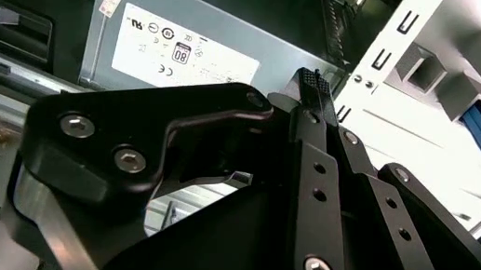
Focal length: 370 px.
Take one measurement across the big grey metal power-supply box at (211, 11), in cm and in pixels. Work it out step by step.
Actual span ≈ 15.1 cm
Edges: (94, 8), (323, 15)
Span in the image = √((323 - 94)² + (15 - 8)²) = 229 px
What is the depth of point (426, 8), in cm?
17.2
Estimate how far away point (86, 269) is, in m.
0.064
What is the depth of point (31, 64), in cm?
21.5
